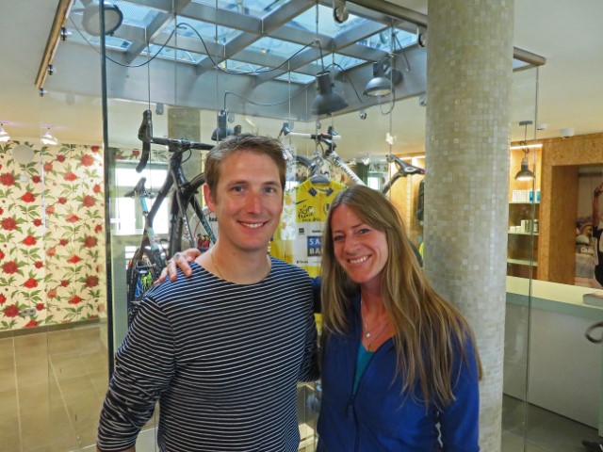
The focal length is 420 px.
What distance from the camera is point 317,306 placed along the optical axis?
4.24ft

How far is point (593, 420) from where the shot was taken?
10.2 ft

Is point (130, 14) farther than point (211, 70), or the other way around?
point (211, 70)

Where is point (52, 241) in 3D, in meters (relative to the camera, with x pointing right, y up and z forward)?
(-1.69, -0.11, 2.84)

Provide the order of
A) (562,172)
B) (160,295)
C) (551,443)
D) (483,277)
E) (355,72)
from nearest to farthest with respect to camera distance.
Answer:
(160,295) < (483,277) < (355,72) < (551,443) < (562,172)

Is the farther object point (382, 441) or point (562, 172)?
point (562, 172)

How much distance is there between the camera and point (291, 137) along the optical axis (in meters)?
2.20

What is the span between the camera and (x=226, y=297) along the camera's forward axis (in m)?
1.04

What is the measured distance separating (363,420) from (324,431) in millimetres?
162

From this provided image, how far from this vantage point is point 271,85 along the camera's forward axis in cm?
215

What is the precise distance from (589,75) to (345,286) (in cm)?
282

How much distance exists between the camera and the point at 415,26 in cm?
192

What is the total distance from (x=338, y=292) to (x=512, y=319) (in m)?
1.41

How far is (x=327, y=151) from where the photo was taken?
7.47 feet

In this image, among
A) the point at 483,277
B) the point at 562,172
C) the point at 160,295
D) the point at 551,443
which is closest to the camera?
the point at 160,295

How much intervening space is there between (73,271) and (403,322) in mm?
2086

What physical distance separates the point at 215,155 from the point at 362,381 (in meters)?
0.69

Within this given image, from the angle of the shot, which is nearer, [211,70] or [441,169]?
[441,169]

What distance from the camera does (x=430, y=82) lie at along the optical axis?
4.77 ft

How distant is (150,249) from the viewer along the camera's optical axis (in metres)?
1.73

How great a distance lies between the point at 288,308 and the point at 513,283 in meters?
1.59

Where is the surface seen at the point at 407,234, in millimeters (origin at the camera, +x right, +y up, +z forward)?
(302, -23, 1192)

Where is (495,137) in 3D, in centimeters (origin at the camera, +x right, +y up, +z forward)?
(63, 29, 137)
